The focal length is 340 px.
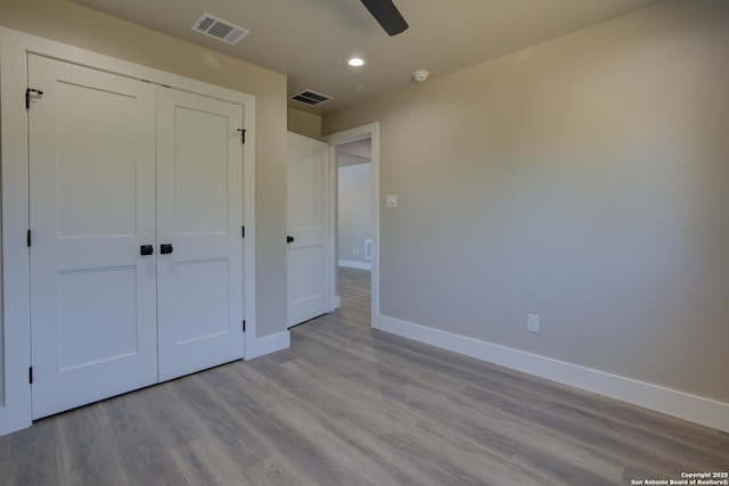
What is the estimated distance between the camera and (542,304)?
2572 mm

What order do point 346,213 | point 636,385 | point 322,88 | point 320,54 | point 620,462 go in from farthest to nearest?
1. point 346,213
2. point 322,88
3. point 320,54
4. point 636,385
5. point 620,462

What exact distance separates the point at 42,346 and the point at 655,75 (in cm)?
398

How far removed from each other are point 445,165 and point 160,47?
2.36 m

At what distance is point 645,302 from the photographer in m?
2.16

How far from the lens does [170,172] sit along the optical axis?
2.44 meters

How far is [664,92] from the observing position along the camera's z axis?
2.06 meters

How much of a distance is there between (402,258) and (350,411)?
5.53ft

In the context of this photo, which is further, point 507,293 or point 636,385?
point 507,293

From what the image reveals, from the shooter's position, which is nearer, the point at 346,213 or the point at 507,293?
the point at 507,293

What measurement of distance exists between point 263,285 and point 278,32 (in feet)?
6.37

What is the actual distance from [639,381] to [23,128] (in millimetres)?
3952

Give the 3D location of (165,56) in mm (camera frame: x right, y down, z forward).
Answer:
(-1386, -1303, 2398)

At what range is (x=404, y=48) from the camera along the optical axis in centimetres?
258

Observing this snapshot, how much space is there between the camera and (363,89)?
134 inches

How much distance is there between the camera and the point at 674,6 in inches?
79.2

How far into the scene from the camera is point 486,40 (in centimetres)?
247

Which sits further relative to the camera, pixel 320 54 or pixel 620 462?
pixel 320 54

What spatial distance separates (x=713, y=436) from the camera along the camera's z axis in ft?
6.13

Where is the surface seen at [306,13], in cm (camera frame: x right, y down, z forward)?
(-36, -145, 216)

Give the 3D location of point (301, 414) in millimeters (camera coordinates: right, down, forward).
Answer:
(-382, 1040, 2080)

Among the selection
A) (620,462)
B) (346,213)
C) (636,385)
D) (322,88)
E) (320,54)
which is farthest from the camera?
(346,213)

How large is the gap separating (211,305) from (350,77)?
230cm
